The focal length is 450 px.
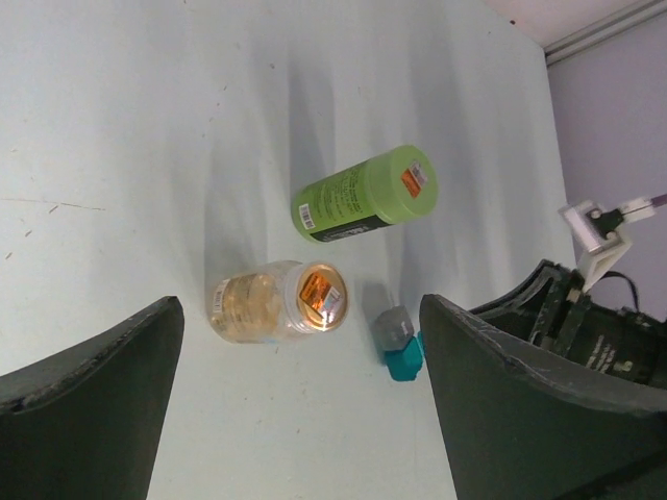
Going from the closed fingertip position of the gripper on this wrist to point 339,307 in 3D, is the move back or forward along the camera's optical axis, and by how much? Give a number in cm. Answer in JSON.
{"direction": "forward", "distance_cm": 10.3}

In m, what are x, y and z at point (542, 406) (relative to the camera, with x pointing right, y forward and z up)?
(0.034, 0.075, -0.026)

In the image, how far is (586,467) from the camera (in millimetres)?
64

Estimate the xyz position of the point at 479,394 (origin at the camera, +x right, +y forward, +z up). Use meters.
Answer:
(0.032, 0.101, -0.032)

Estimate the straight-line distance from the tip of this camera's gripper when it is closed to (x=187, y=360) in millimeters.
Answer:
167

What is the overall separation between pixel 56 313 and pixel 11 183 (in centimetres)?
7.5

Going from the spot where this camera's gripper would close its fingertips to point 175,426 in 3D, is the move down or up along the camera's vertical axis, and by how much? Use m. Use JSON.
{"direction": "down", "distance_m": 0.091}

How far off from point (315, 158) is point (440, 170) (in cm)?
18.8

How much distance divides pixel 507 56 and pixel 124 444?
0.752m

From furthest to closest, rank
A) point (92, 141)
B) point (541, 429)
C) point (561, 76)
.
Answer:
point (561, 76) > point (92, 141) > point (541, 429)

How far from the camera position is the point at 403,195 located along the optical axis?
0.292 m

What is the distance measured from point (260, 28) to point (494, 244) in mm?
375

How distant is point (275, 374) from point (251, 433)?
4.4 cm

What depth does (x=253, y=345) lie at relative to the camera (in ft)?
1.049

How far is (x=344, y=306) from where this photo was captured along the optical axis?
256 mm

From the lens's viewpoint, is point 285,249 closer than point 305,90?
Yes

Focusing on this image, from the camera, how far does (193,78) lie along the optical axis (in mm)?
321

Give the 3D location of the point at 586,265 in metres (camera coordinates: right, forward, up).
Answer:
(0.188, 0.346, -0.011)

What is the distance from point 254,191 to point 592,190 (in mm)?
675

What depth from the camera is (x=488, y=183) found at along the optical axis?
23.15 inches

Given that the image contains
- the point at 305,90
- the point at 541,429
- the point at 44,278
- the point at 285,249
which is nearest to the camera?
the point at 541,429

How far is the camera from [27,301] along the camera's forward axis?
230mm

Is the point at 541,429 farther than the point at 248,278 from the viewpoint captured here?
No

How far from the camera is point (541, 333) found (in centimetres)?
34.2

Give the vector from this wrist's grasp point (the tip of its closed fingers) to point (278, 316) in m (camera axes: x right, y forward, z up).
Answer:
(-0.019, 0.097, -0.017)

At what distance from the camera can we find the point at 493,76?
2.148ft

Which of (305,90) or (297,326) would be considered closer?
(297,326)
